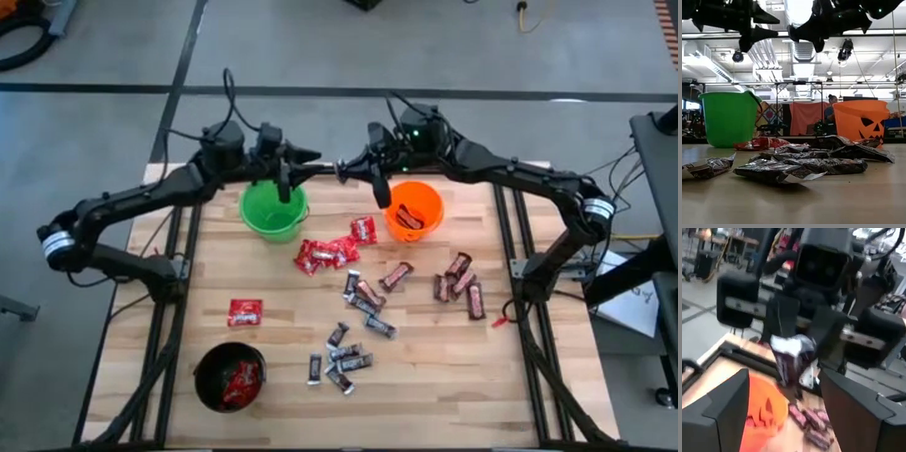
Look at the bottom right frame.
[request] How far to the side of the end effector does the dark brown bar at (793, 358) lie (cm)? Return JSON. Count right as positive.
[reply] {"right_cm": 0.8}
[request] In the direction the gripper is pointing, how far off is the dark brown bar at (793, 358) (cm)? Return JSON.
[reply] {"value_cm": 3.5}
